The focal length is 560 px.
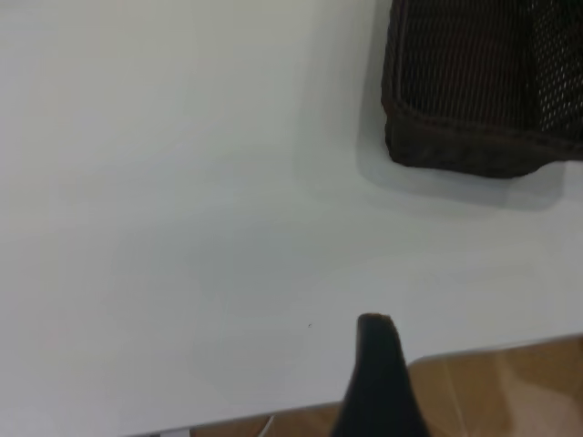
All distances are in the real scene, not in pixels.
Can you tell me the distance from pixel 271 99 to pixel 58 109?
218mm

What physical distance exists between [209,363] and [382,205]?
0.219 meters

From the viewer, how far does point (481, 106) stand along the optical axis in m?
0.583

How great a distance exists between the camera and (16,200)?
0.530 metres

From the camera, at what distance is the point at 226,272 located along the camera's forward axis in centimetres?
50.7

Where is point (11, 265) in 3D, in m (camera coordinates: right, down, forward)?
(-0.255, 0.036, 0.503)

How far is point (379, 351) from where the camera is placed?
106mm

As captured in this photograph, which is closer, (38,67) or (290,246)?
(290,246)

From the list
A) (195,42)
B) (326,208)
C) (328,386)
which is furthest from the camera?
(195,42)

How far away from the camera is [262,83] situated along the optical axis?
23.65 inches

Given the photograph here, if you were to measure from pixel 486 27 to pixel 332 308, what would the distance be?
0.370 m

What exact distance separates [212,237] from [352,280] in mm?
136

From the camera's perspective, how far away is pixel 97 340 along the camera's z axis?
1.566 ft

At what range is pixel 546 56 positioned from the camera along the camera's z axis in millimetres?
586

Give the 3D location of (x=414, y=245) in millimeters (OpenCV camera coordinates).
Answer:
(109, 19, 525)

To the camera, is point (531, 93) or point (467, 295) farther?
point (531, 93)

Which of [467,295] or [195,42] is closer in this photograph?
[467,295]

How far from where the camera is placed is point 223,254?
0.514 meters

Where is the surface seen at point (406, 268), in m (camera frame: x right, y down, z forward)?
(0.101, 0.040, 0.515)

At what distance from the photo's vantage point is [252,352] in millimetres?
477

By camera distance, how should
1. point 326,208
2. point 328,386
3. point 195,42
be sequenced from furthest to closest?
point 195,42 > point 326,208 > point 328,386

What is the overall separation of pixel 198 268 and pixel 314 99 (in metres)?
0.221

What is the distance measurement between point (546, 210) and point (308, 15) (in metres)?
0.338
